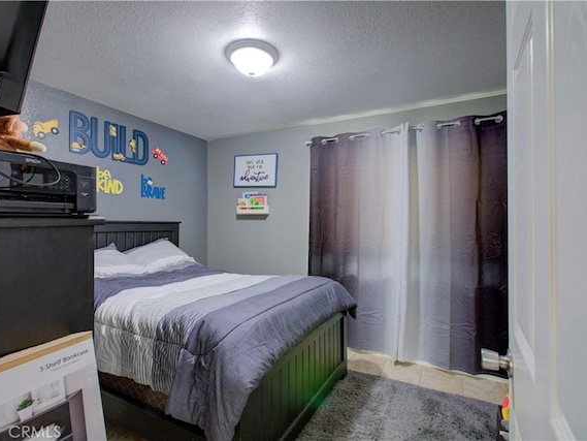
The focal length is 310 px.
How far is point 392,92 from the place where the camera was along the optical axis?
265 cm

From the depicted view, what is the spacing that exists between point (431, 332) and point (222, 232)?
2.62 metres

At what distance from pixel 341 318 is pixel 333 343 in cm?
22

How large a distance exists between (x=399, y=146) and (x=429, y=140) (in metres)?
0.25

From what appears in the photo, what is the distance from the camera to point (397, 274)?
9.57ft

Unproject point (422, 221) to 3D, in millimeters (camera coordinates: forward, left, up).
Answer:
(2811, -1147, -9)

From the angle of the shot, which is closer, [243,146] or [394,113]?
[394,113]

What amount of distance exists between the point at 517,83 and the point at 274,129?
3.08 m

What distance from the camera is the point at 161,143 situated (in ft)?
11.5

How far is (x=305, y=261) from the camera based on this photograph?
351cm

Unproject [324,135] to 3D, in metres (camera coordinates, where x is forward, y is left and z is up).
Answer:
(3.42, -0.34, 0.93)

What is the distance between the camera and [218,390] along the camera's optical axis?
4.28ft

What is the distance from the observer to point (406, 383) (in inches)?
97.8

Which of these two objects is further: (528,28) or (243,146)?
(243,146)

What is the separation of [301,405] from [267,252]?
80.3 inches

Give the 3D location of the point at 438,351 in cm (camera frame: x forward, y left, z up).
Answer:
(275, -127, -114)

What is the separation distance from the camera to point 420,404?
2192mm

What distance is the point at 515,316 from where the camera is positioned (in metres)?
0.79

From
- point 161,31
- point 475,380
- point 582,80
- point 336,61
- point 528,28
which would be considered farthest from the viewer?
point 475,380

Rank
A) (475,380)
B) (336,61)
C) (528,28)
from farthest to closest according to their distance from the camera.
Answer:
(475,380) > (336,61) > (528,28)

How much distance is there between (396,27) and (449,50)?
474 millimetres

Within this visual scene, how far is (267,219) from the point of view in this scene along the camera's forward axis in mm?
3732

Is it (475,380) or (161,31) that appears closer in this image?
(161,31)
